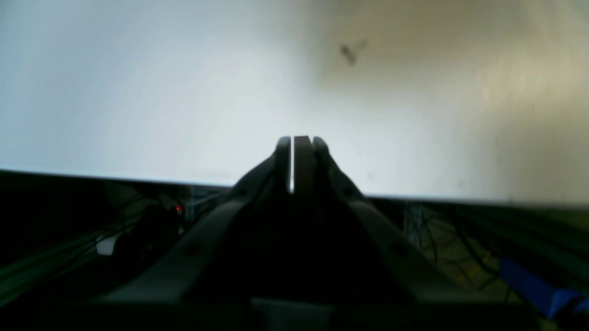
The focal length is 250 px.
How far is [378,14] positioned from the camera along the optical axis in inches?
6.52

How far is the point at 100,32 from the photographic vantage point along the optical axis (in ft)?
0.615

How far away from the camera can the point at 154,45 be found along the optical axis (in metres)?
0.183

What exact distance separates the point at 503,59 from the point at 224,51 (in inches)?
7.31

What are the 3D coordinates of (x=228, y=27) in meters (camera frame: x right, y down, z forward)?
(-0.050, -0.100, 0.177)

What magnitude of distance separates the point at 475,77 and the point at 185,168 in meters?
0.209

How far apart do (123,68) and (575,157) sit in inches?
12.53

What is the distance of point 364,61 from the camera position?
168 millimetres

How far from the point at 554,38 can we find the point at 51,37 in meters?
0.360

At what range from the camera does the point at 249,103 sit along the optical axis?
0.178 m

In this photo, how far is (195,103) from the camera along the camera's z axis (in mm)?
182

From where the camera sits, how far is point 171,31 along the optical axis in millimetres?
181

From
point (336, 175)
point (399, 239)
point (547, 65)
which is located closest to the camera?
point (399, 239)

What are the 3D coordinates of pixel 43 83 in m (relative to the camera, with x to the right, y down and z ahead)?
(-0.205, -0.068, 0.196)

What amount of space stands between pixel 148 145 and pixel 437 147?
207 millimetres

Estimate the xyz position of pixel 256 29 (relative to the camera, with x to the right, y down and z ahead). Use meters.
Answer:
(-0.030, -0.098, 0.175)

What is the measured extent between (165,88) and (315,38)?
4.52 inches

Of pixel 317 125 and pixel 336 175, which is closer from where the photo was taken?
pixel 336 175

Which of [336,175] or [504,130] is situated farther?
[504,130]

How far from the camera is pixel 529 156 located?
0.159 meters

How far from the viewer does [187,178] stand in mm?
186

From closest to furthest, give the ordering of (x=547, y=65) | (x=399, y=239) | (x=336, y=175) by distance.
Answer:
(x=399, y=239)
(x=336, y=175)
(x=547, y=65)

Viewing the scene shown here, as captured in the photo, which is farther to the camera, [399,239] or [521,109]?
[521,109]
